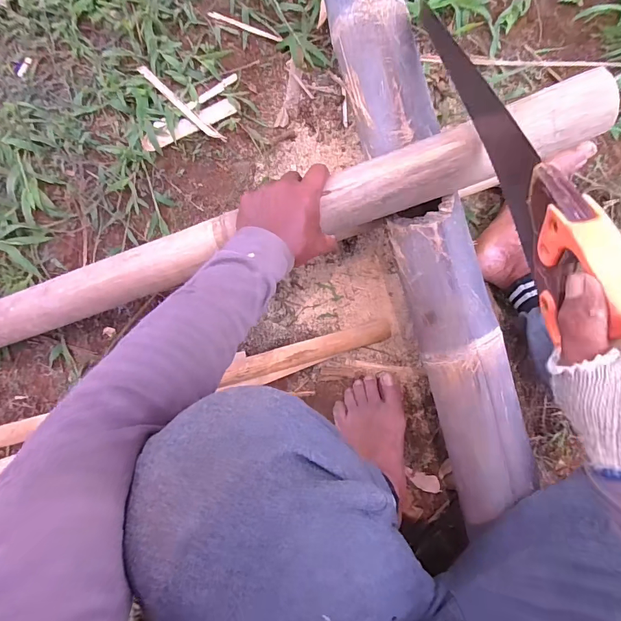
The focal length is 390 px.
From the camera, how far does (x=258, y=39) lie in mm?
646

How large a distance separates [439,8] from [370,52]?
26.4 cm

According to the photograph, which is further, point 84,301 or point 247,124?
point 247,124

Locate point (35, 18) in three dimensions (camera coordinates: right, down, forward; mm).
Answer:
(-448, -477, 638)

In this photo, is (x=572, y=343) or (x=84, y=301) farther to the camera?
(x=84, y=301)

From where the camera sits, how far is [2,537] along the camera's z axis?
0.562ft

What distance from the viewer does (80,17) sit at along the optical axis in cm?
63.1

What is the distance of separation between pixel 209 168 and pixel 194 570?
57.4cm

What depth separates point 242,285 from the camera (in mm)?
353

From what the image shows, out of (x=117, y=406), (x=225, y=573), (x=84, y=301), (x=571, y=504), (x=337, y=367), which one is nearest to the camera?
(x=225, y=573)

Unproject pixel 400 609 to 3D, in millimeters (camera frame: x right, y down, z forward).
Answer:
(64, 213, 279)

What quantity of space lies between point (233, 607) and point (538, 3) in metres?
0.89

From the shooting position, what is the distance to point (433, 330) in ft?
1.55

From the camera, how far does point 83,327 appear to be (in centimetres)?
60.9

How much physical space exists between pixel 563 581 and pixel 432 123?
0.49 metres

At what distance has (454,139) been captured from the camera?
1.382ft

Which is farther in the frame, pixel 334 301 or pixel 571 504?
pixel 334 301

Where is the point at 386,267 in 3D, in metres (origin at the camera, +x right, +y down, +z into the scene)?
(0.119, -0.067, 0.609)

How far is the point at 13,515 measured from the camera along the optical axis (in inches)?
7.05

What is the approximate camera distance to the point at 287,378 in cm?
59.6

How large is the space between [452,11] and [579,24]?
0.21 meters

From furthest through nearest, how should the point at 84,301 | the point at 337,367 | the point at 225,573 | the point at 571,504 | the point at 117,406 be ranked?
the point at 337,367, the point at 84,301, the point at 571,504, the point at 117,406, the point at 225,573

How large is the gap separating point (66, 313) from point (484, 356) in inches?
21.38
